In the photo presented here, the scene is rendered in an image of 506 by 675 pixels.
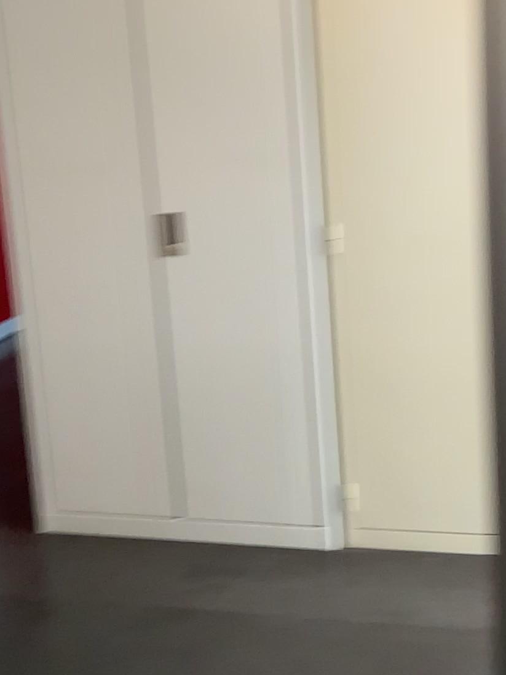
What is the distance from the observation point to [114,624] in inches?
106

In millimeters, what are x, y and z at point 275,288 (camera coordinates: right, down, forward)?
(66, -146, 2913)

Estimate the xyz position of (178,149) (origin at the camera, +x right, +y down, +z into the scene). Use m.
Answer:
(-0.22, -0.56, 2.88)

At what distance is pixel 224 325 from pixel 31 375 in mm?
676

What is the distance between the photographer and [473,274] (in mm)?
2801

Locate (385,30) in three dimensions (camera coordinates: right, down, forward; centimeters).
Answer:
(37, -85, 268)

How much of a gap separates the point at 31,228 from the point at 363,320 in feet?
3.51

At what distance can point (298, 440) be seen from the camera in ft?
9.89

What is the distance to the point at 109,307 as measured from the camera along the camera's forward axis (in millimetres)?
3068

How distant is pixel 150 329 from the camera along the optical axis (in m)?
3.05

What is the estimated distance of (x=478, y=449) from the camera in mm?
2930

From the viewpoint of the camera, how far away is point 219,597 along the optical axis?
2.81 m

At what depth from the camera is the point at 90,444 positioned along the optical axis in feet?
10.5

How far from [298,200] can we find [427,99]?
457 mm

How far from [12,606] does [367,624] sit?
3.26 ft

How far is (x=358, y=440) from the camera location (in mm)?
3001
